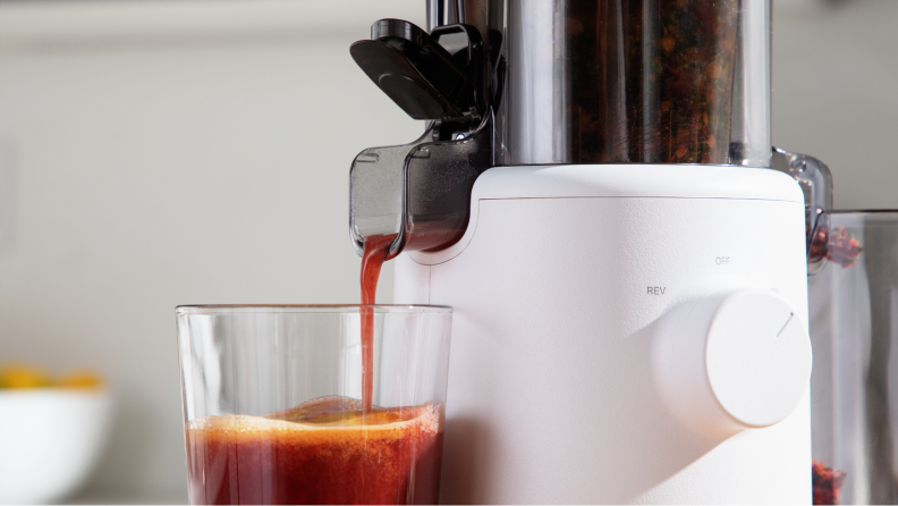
1. Can I get the width of the white knob, in centimetres? Digits only.
5
2. Can I get the width of the juice outlet nozzle, in centimetres? Digits only.
4
3. What is the distance between the camera and the white knob, in centimetres? Digits only.
35
